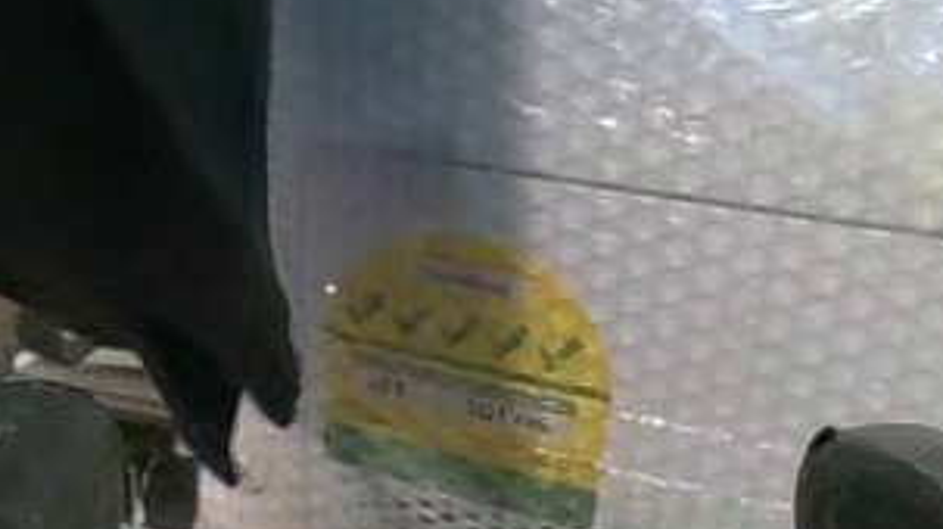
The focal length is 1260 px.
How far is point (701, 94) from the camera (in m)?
0.284
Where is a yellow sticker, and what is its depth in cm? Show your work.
Position in the image: (462, 368)
Edges: (328, 324), (609, 406)
Apparent span = sqrt((609 - 328)^2 + (406 - 324)^2) = 293 px
Physical span ≈ 8.0 cm
Depth = focal length * physical span / apparent span = 1260 * 8.0 / 293 = 34.4 cm
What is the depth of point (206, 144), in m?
0.183
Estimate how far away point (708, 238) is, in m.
0.297
